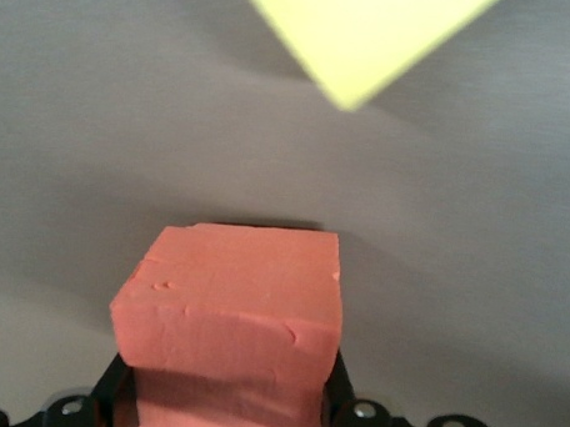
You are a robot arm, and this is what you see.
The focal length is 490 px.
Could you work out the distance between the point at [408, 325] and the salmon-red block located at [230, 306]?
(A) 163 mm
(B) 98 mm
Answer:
B
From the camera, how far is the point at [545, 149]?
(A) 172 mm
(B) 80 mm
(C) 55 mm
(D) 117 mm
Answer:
A
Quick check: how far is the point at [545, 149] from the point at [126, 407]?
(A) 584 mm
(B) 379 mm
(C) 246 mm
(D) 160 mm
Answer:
D
